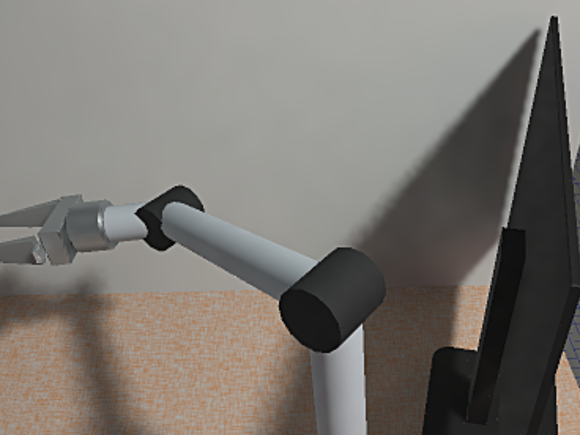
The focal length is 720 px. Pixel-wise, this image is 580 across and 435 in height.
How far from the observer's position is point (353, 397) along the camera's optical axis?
54.2cm

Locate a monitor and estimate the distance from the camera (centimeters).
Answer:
(516, 325), 74.6 centimeters

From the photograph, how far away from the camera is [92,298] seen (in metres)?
1.14

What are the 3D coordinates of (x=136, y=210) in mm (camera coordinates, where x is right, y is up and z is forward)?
(-170, 6, 812)

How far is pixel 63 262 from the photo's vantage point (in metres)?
0.82

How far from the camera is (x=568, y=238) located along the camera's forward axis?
51.3 cm

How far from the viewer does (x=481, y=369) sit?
2.762 ft

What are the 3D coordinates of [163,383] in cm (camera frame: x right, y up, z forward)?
(-17.5, -23.1, 98.4)

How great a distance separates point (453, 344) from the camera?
40.61 inches

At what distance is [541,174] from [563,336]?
0.28m

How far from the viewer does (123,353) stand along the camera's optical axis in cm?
103.4

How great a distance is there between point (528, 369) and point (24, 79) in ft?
2.33

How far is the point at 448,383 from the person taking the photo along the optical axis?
3.133 ft
